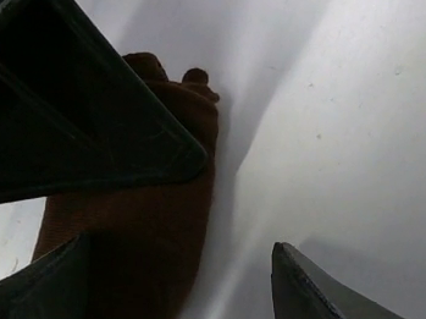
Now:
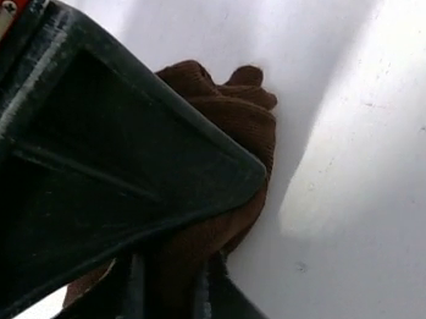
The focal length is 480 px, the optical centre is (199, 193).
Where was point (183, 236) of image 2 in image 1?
moved
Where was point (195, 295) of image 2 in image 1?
on the gripper
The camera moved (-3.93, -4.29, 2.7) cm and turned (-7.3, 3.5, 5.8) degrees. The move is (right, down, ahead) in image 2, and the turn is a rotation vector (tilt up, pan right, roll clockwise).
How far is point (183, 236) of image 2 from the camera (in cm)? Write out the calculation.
Same point in image 1: it moved, so can't triangulate
Depth ≈ 12.6 cm
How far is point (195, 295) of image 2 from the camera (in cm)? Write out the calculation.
Same point in image 1: it moves with the camera, so can't triangulate
Depth ≈ 9.8 cm
